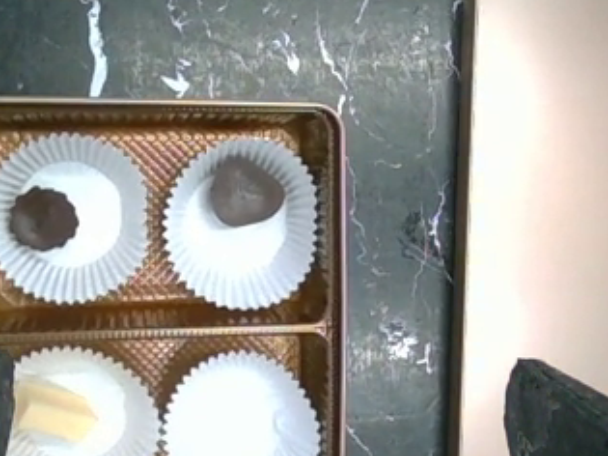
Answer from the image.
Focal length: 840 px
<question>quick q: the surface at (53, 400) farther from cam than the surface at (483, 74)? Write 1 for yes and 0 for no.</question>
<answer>0</answer>
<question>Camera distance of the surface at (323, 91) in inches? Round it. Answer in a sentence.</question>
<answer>It's roughly 16 in from the lens.</answer>
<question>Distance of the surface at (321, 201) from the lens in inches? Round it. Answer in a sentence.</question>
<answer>I'd say 15 in.</answer>
